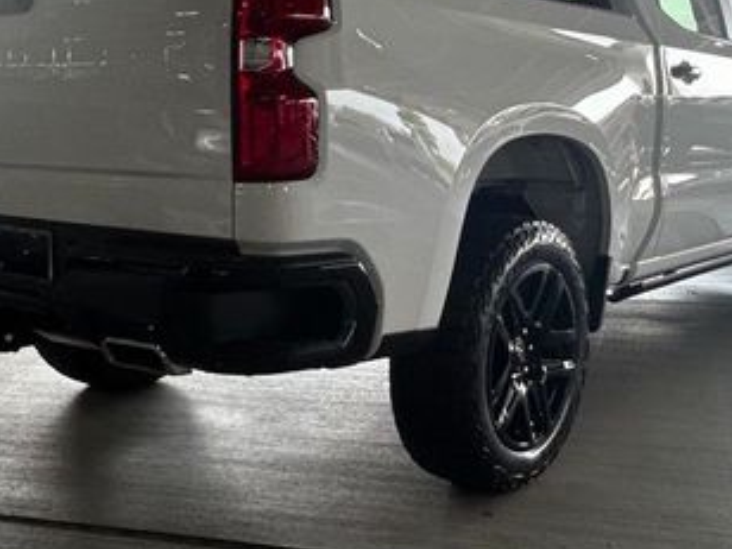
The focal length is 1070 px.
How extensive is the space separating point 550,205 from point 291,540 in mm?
1534

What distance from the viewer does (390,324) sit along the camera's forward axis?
2788 millimetres

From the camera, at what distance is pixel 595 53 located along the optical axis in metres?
3.59

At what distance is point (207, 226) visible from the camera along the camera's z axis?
8.44 feet

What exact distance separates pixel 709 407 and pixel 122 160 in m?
2.74

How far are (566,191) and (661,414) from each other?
3.56ft

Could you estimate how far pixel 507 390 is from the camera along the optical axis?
3.40 meters

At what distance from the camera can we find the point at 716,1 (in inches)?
189

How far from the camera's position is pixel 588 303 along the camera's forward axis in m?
3.80

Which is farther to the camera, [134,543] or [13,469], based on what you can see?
[13,469]

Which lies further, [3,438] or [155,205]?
[3,438]

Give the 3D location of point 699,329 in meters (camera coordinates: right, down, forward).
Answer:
(1.79, 0.29, 5.82)

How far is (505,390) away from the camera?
11.1 ft

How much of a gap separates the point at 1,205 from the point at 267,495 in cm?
124

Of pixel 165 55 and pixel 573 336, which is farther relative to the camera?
pixel 573 336

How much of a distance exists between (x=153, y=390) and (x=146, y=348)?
1953 millimetres

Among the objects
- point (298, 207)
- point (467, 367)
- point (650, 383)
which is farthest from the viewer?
point (650, 383)

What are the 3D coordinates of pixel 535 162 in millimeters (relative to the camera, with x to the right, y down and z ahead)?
(573, -379, 3601)

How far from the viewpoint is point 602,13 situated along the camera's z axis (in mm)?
3722

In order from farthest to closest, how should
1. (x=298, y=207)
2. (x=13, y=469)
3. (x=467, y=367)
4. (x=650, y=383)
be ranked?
(x=650, y=383)
(x=13, y=469)
(x=467, y=367)
(x=298, y=207)

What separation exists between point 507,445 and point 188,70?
1.61 metres

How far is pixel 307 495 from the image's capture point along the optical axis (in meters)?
3.45

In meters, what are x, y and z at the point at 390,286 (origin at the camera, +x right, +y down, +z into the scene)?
(0.06, 0.03, 2.77)
